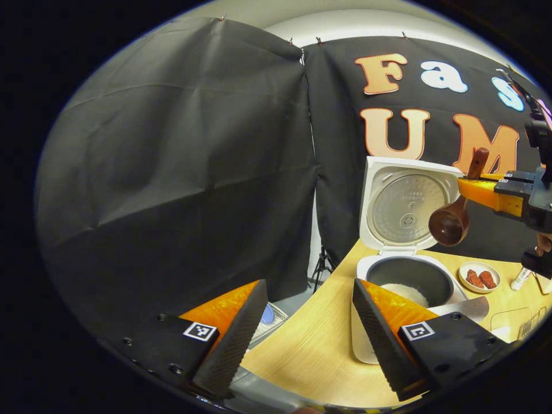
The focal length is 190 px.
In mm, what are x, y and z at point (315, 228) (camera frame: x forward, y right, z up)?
(1136, 247, -156)

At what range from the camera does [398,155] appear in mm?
664

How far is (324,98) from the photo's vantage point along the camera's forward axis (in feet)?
2.766

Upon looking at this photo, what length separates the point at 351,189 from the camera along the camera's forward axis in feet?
3.084

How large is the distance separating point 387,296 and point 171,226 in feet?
1.641

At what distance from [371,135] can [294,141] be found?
0.383 m

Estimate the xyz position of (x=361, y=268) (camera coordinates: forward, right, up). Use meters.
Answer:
(0.347, 0.183, -0.155)

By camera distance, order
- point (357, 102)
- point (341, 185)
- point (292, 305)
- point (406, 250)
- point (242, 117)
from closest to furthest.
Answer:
1. point (406, 250)
2. point (242, 117)
3. point (357, 102)
4. point (341, 185)
5. point (292, 305)

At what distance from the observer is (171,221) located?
440 mm

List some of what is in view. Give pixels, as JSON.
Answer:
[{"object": "white rice cooker", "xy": [363, 342]}, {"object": "white tube", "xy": [518, 280]}, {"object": "wooden table", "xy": [313, 351]}, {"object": "wooden spoon", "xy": [451, 221]}]

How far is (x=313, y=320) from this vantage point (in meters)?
0.358

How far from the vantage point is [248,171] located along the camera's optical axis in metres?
0.642

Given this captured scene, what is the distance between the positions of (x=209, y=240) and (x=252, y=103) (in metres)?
0.567

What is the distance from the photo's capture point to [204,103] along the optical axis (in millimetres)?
449

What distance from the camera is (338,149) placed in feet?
2.974

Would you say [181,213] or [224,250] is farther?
[224,250]

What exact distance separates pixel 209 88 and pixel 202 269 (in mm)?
657

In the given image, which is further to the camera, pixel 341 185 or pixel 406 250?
pixel 341 185
